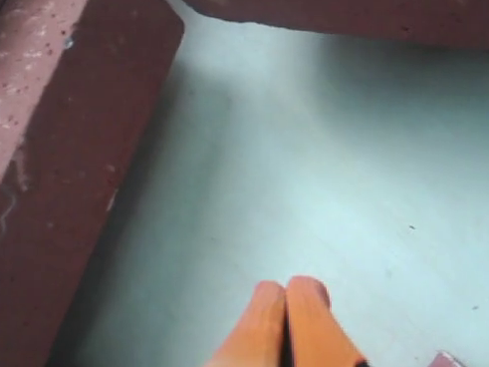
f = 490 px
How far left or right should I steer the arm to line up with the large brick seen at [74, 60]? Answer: For the large brick seen at [74, 60]: 7.7 centimetres to the left.
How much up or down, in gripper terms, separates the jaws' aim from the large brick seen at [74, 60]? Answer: That's 5.2 centimetres up, gripper frame.
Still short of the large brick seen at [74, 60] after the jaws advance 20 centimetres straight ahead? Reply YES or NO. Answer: NO
